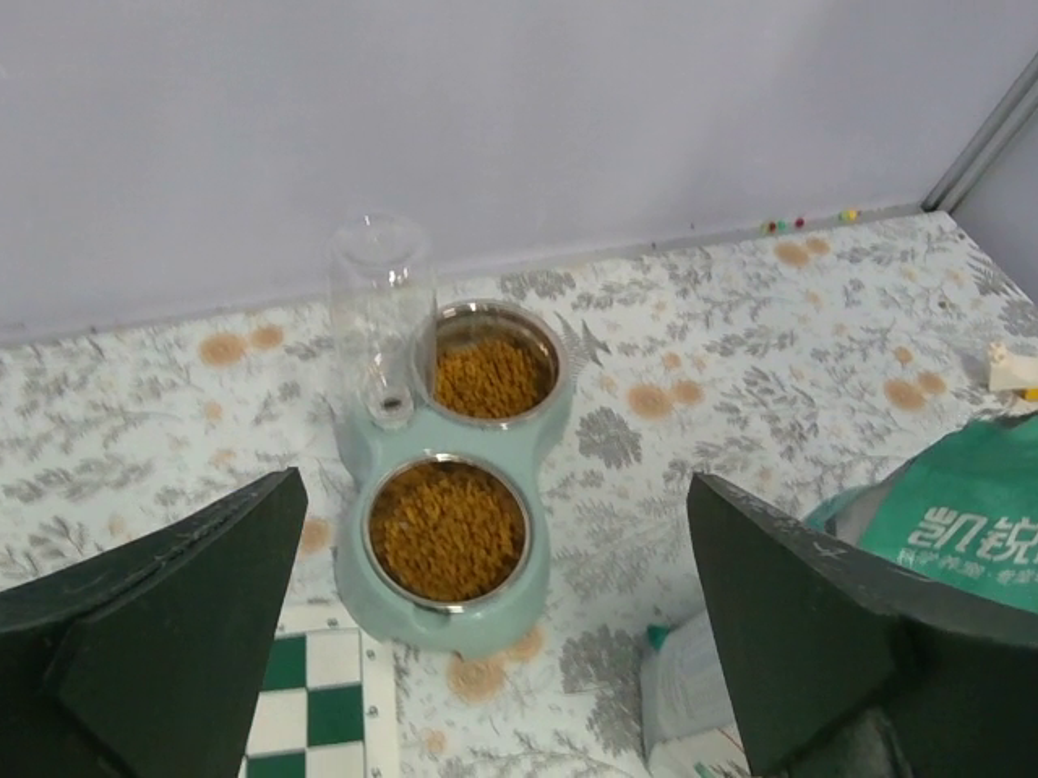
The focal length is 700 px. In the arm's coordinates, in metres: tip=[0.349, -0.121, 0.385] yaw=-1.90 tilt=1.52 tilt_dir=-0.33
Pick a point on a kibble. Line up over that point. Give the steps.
Kibble: pixel (445, 514)
Spot straight below the gripper: (431, 774)
Error right in the image: about -0.002 m
Error up in the image: about 0.165 m
Image right, in the arm's axes = (cos(yaw), sin(yaw)) = (cos(-1.90), sin(-1.90)) = (-0.323, -0.946)
Image up, in the arm's axes = (-sin(yaw), cos(yaw)) = (0.946, -0.323)
Move = error right * image right + error up * image up = -0.002 * (-0.323, -0.946) + 0.165 * (0.946, -0.323) = (0.157, -0.051) m
Goal = tip + move = (0.349, -0.121) + (0.157, -0.051) = (0.506, -0.172) m
Distance to move = sqrt(0.157^2 + (-0.051)^2) = 0.165 m
Lined up to begin with (within 0.02 m)? 0.165 >= 0.02, so no
